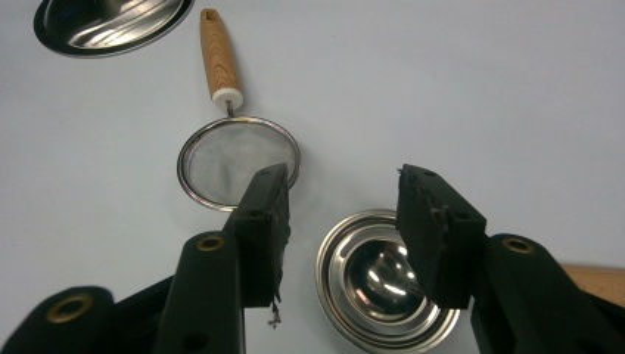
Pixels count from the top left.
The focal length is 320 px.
Find the depth of the small steel cup at (383, 289).
(A) 584mm
(B) 161mm
(C) 380mm
(D) 247mm
B

In this picture, how far from the camera is the surface at (204, 43)?
(A) 244mm
(B) 468mm
(C) 901mm
(D) 1732mm
A

In three-dimensional space, how far apart are the small steel cup at (383, 289) and the surface at (204, 43)?
(A) 214mm
(B) 310mm
A

What depth would a depth sensor at the camera report for the wooden-handled strainer at (238, 157)?
(A) 206mm
(B) 125mm
A

Taking the surface at (416, 314) as the closer one, how much farther is the surface at (360, 164)?
(A) 32mm
(B) 55mm
(C) 95mm
B

